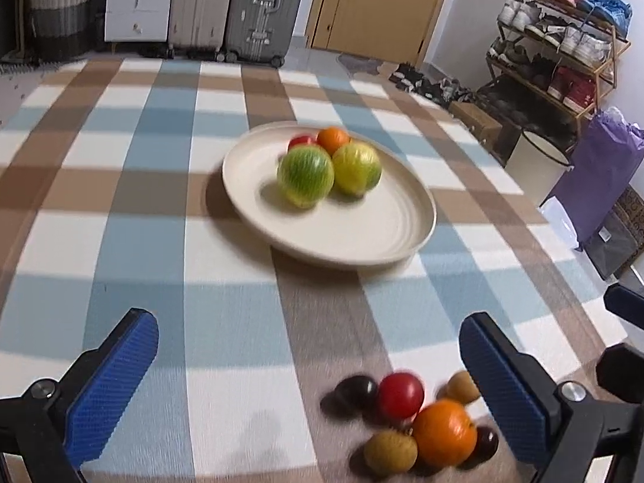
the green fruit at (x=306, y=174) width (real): 5 centimeters
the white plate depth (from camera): 32 centimeters
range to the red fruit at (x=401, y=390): 18 centimeters
